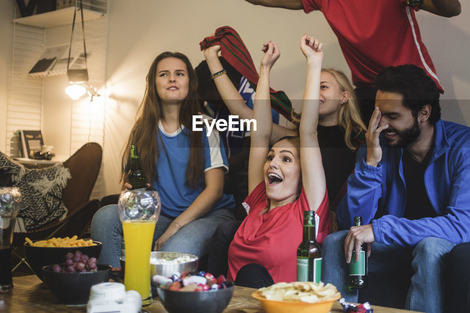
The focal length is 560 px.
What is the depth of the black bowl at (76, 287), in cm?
137.5
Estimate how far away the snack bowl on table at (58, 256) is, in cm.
158.9
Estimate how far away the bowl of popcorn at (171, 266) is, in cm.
142.8
